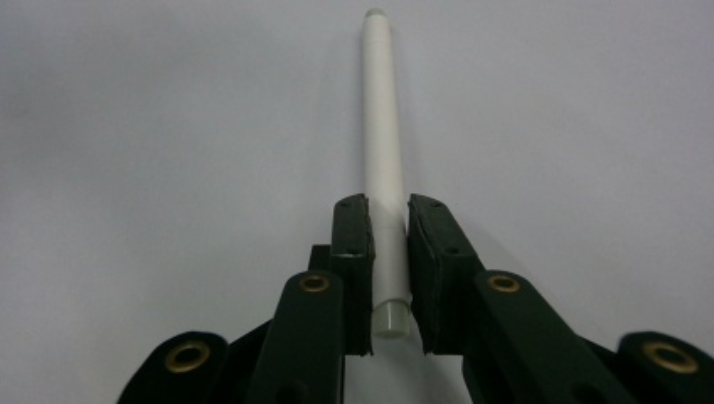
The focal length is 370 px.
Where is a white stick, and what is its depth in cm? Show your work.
Position in the image: (383, 155)
Edges: (367, 174), (402, 172)
Span in pixels = √((402 − 367)² + (174 − 172)²) = 35 px
Real span ≈ 1.0 cm
Distance from the camera = focal length × real span ÷ span in pixels = 370 × 1.0 ÷ 35 = 10.6 cm
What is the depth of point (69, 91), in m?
0.159
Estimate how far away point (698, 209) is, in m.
0.122
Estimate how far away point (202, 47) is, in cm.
17.2
